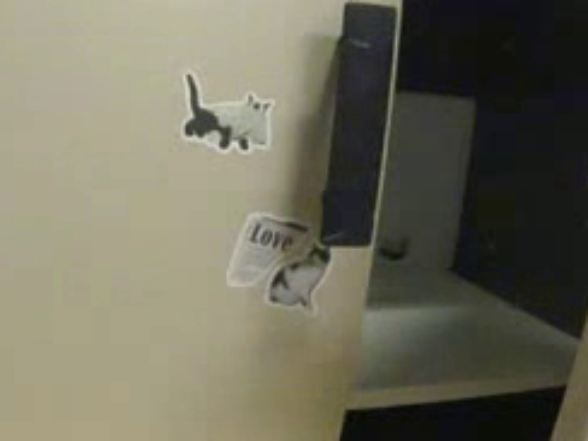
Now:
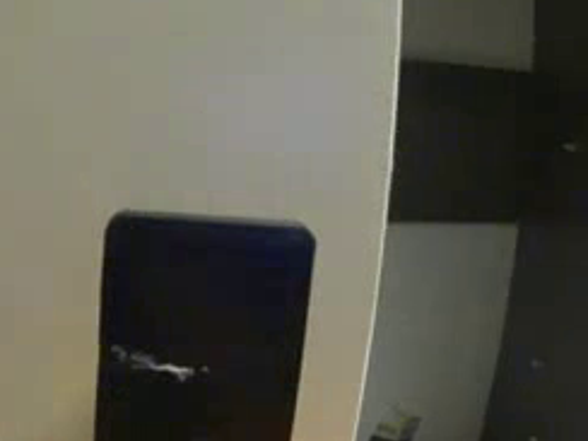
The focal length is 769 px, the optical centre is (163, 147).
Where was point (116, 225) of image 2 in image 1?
[352, 7]
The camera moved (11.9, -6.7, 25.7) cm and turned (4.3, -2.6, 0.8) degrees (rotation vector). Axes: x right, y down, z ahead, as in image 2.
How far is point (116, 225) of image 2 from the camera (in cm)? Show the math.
In image 1: (352, 7)
Lens distortion: too large to triangulate
Estimated depth ≈ 11.8 cm
